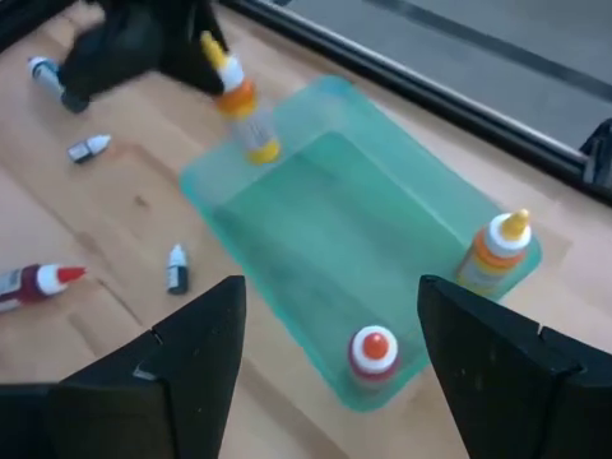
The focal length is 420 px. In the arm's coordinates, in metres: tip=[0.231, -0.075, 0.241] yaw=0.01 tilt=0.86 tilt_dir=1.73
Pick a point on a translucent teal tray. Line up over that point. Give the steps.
Translucent teal tray: pixel (347, 218)
Where the gripper would land: (368, 399)
Gap right in the picture ~ -0.009 m
Gap up in the picture ~ 0.166 m
Picture right, in the arm's axes = (cos(yaw), sin(yaw)) = (cos(0.01), sin(0.01)) = (1.000, 0.010)
Picture up, in the arm's axes = (-sin(yaw), cos(yaw)) = (-0.010, 1.000)
Move = gap right * picture right + gap up * picture up = -0.009 * (1.000, 0.010) + 0.166 * (-0.010, 1.000) = (-0.011, 0.166) m
Goal = tip + move = (0.231, -0.075) + (-0.011, 0.166) = (0.220, 0.091) m
Length of the move = sqrt((-0.011)**2 + 0.166**2) = 0.166 m
Lined up to begin with (within 0.02 m)? 0.166 >= 0.02, so no
